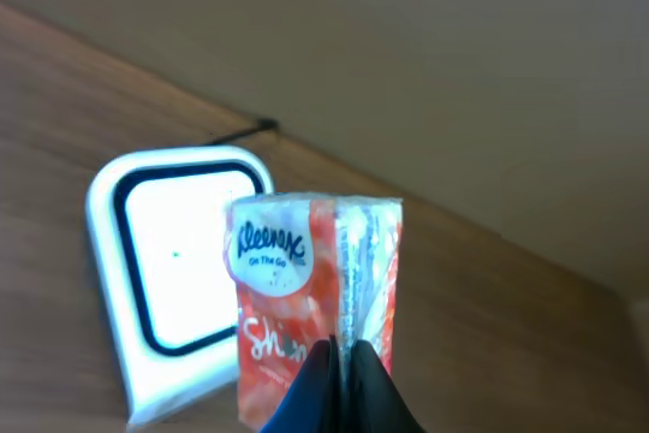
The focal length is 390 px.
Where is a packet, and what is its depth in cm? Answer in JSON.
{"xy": [311, 242], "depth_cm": 9.5}
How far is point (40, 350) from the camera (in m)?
0.194
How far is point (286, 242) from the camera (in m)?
0.099
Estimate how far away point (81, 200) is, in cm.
23.3
